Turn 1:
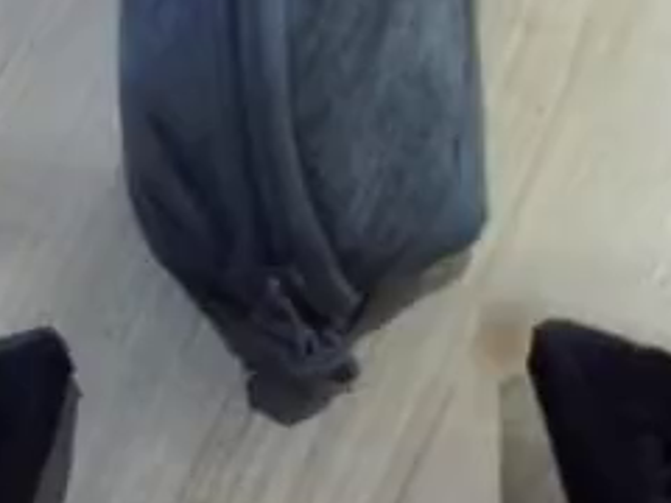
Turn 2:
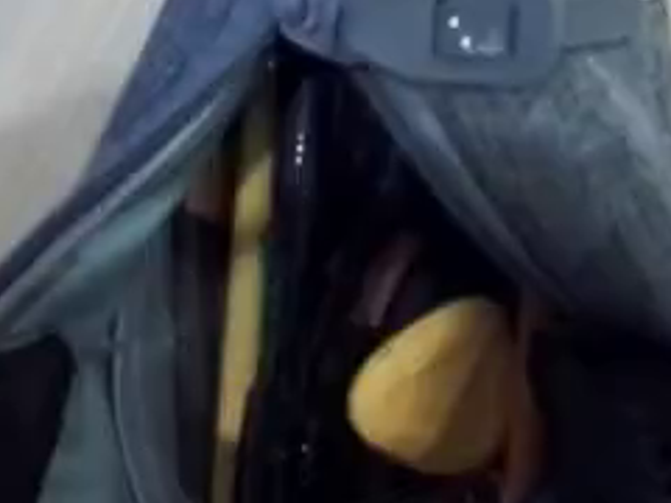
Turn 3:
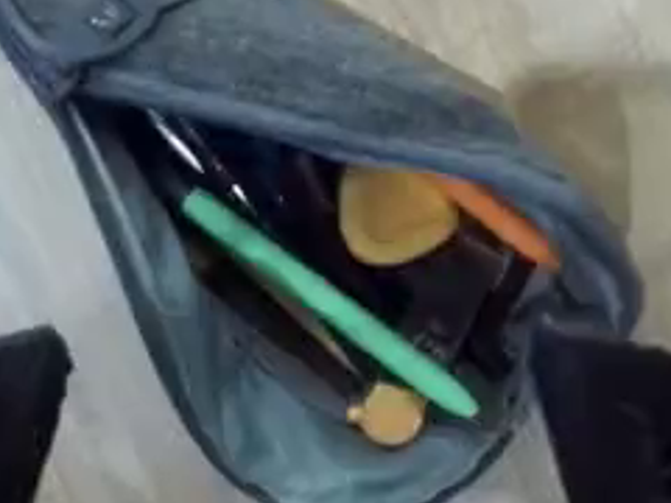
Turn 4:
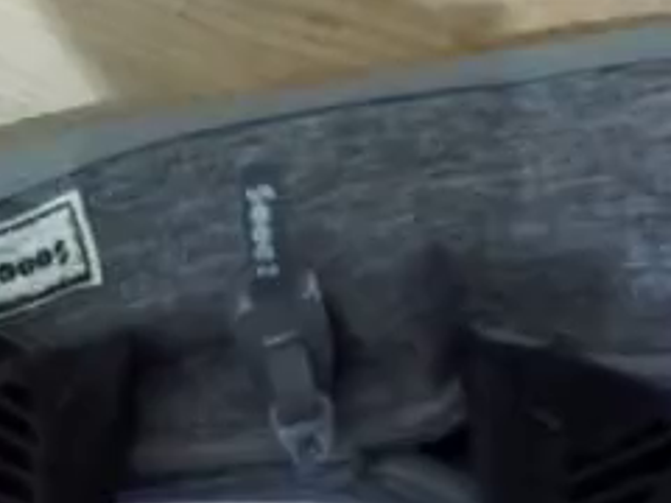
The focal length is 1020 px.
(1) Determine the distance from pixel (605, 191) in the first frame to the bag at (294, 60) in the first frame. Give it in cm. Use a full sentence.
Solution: In the real scene, pixel (605, 191) in the first frame and the bag at (294, 60) in the first frame are separated by 11 centimetres, point to point.
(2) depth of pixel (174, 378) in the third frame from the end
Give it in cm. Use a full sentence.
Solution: Relative to the camera, pixel (174, 378) in the third frame from the end sits at a depth of 22 centimetres.
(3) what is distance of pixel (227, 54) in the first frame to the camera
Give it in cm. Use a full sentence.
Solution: Pixel (227, 54) in the first frame is at a depth of 17 centimetres.
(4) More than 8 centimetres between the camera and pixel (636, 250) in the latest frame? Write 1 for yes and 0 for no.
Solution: 1
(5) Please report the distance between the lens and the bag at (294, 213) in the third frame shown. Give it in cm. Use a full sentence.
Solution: From where the picture was taken, the bag at (294, 213) in the third frame shown is about 34 centimetres away.
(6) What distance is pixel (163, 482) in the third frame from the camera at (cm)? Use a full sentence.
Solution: The z-distance from the camera to pixel (163, 482) in the third frame is 41 centimetres.
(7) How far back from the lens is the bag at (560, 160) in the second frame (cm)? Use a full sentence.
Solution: From the look of it, the bag at (560, 160) in the second frame is 15 centimetres from the camera.
